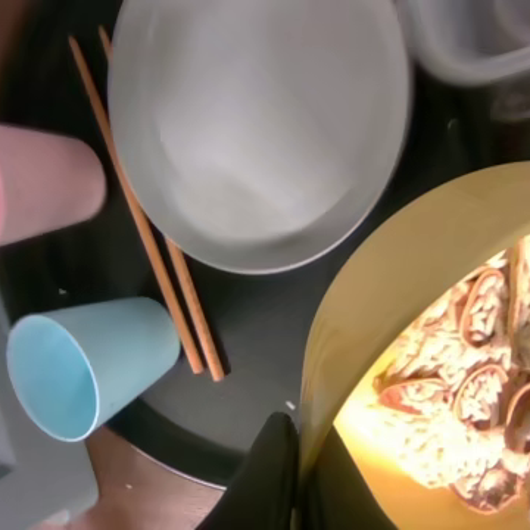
[request] Compared to the grey-white plate at 261,83, does the pink cup at 12,181 lie to the left or the right in this wrist-camera image?
[reply] Left
[request] If the pink cup at 12,181 were picked up and set down at the chopstick at 178,262, which way would it have moved across the image: left or right?
[reply] Right
[request] In the picture, would the light-blue cup at 90,352 be moved right or left to get to the grey-white plate at 261,83?
[reply] Right
[request] Based on the photo, is the light-blue cup at 90,352 narrow enough to grip with fingers that open to 50 millimetres?
[reply] No
[request] The grey-white plate at 261,83 doesn't move. Which direction in the frame, up or down, does the chopstick at 178,262 have to travel to reach it?
[reply] Up
[request] To land on the grey-white plate at 261,83, should the pink cup at 12,181 move up or down on screen?
[reply] Up
